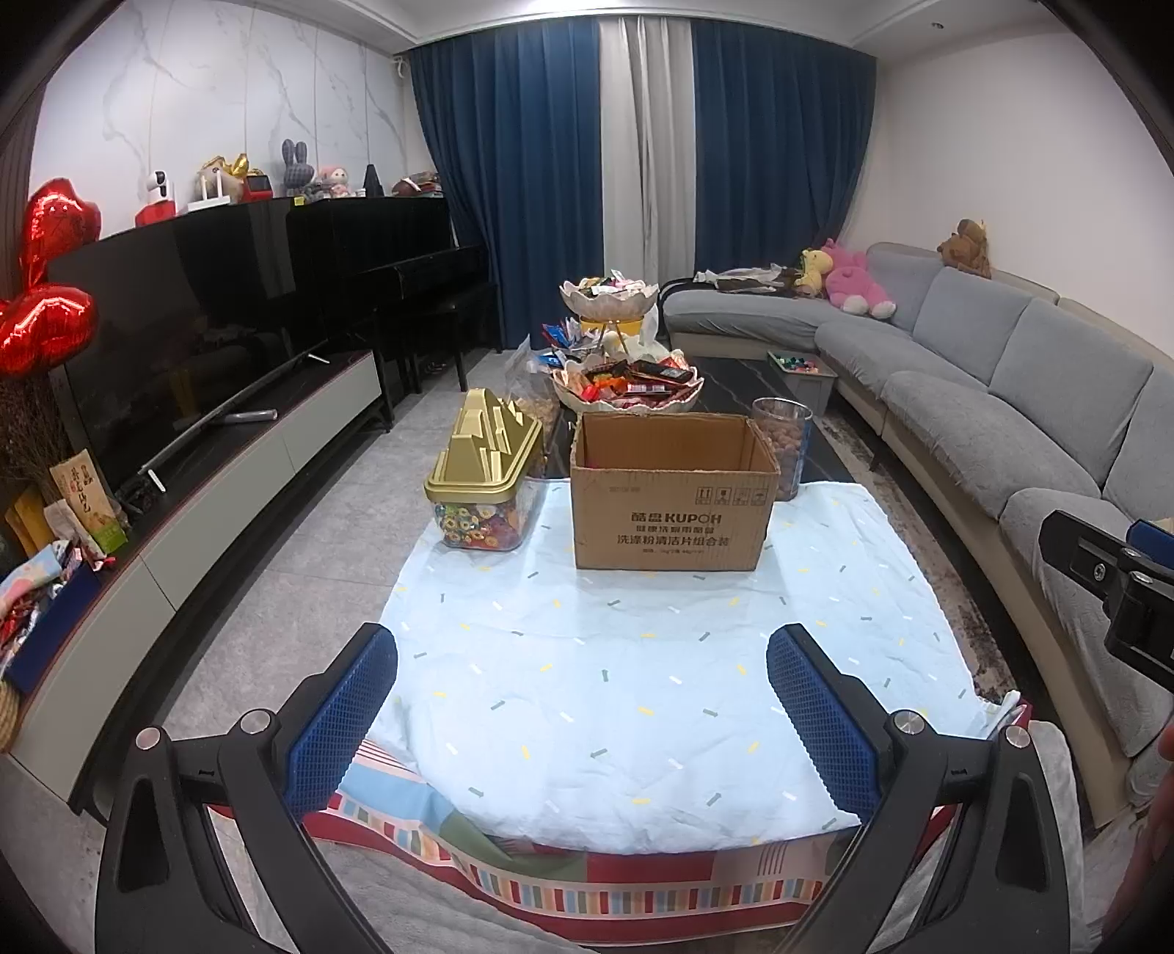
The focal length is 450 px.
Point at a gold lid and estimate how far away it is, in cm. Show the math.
Location: (483, 465)
Edge pixels: (449, 440), (523, 476)
Span in the image = sqrt((523 - 449)^2 + (476 - 440)^2) = 82 px
Actual span: about 10.5 cm
Distance from the camera = focal length * actual span / span in the image = 450 * 10.5 / 82 = 57.6 cm
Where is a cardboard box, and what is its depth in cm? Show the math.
Location: (674, 492)
Edge pixels: (571, 491), (774, 492)
Span in the image = sqrt((774 - 571)^2 + (492 - 491)^2) = 203 px
Actual span: about 22.8 cm
Distance from the camera = focal length * actual span / span in the image = 450 * 22.8 / 203 = 50.5 cm
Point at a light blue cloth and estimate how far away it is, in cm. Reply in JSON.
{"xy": [596, 710], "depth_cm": 40.2}
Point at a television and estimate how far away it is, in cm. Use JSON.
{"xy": [221, 299], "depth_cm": 106.6}
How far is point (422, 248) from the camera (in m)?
2.249
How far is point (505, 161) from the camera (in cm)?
218.9
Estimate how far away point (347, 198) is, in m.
1.451
